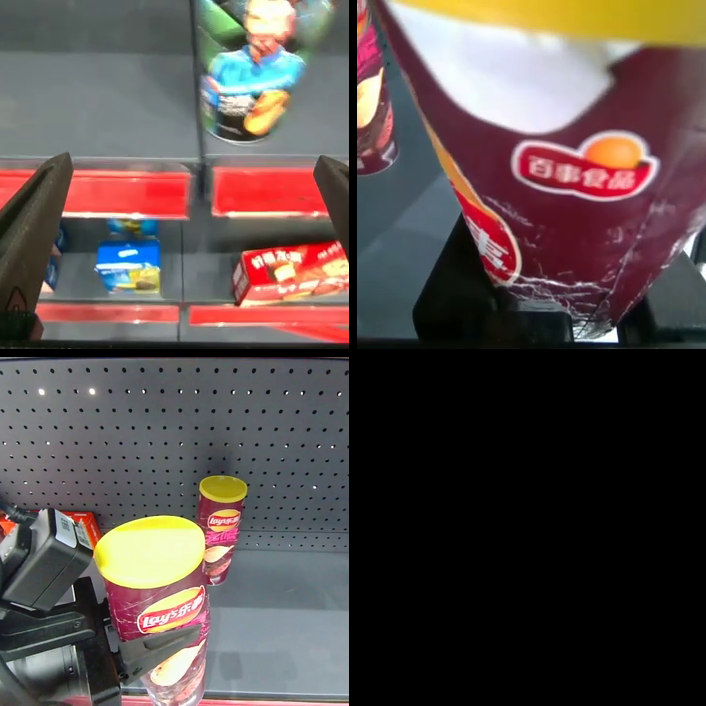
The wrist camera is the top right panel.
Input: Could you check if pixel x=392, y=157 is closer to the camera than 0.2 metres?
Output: no
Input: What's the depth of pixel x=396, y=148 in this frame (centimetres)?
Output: 33.5
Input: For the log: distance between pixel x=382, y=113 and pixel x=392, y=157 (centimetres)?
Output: 5.8
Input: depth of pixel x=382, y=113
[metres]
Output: 0.288
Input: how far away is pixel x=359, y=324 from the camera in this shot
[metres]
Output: 0.239
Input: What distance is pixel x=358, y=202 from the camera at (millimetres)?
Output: 301
